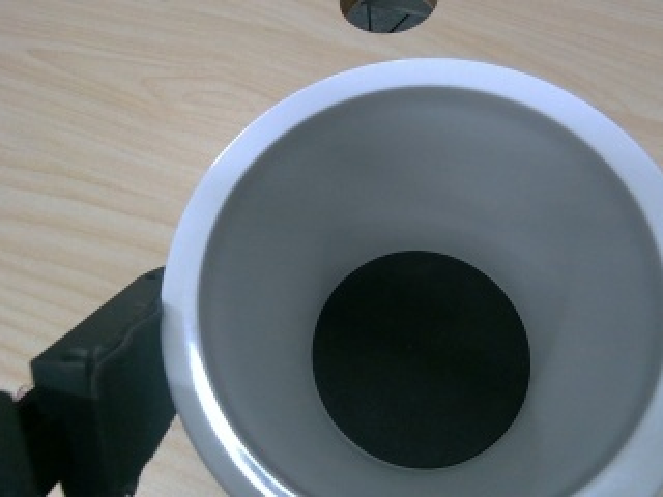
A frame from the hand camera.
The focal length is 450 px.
How far into the scene is the cup at (x=431, y=311), counting from the camera?
Around 0.126 m

Judging from the image, how far is the point at (x=173, y=108) from the cup at (x=431, y=311)?
Around 0.163 m

Report the depth value at the point at (x=657, y=228).
Around 0.064 m

What distance is there between the point at (x=307, y=206) and the point at (x=162, y=228)?
Around 0.120 m

